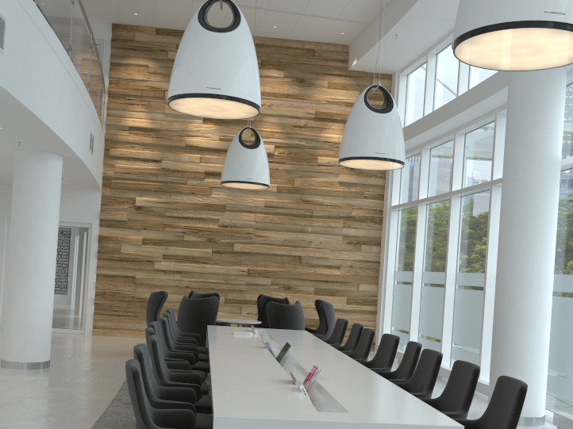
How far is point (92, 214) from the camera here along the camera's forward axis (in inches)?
596

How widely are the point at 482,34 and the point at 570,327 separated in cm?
528

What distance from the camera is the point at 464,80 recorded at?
1246 cm

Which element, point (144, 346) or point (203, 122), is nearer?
point (144, 346)

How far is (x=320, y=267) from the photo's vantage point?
15430mm

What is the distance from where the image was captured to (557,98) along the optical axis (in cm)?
834

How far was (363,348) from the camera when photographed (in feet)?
28.0

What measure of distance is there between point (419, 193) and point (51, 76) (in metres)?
7.80

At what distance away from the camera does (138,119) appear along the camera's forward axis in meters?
15.4

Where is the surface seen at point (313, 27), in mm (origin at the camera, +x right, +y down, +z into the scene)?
(549, -3845, 14900)

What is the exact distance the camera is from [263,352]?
7.34 m

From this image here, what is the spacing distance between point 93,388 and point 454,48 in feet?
20.4

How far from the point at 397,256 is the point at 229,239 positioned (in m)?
3.64

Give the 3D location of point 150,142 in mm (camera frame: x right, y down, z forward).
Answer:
(-2929, -1542, 15335)

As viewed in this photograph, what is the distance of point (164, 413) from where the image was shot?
4581mm

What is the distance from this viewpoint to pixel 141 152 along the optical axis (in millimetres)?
15287

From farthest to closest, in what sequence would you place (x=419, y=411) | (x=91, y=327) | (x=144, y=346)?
(x=91, y=327)
(x=144, y=346)
(x=419, y=411)

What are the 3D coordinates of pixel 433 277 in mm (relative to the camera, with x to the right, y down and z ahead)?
(2763, 1178, 13153)

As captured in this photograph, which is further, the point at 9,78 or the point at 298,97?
the point at 298,97

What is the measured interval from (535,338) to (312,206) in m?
7.93

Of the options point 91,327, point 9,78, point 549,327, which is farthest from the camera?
point 91,327

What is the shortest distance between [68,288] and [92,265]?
733 mm
